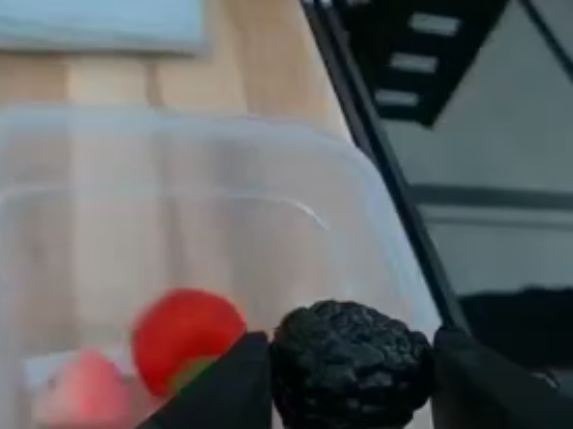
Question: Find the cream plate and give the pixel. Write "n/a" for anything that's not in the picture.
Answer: n/a

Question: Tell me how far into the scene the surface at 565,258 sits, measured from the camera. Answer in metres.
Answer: 1.391

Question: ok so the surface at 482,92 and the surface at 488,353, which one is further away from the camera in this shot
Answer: surface at 482,92

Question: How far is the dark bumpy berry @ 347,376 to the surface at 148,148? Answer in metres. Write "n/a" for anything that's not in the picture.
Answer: 0.114

